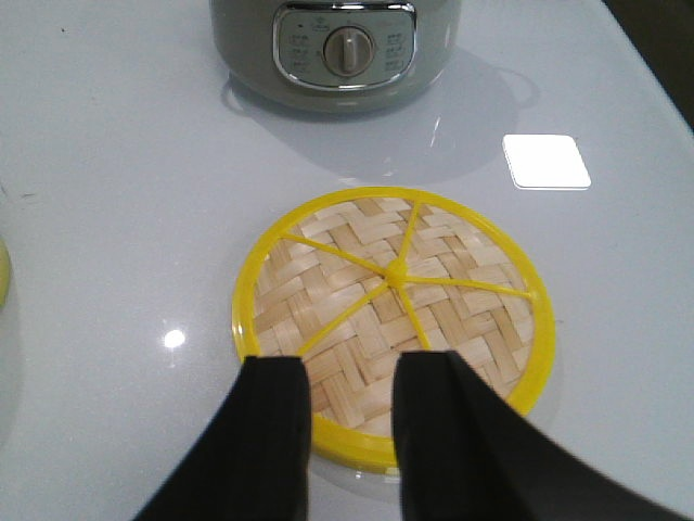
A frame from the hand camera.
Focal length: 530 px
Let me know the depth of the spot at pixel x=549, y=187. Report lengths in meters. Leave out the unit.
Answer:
0.475
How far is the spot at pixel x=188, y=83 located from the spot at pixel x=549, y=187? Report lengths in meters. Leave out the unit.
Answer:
0.369
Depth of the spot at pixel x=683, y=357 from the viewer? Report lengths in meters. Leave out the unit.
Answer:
0.372
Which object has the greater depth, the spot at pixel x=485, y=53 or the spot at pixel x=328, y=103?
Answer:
spot at pixel x=485, y=53
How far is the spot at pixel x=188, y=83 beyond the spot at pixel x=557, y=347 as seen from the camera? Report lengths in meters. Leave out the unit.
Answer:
0.178
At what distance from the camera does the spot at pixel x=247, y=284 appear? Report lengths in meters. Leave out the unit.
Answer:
0.370
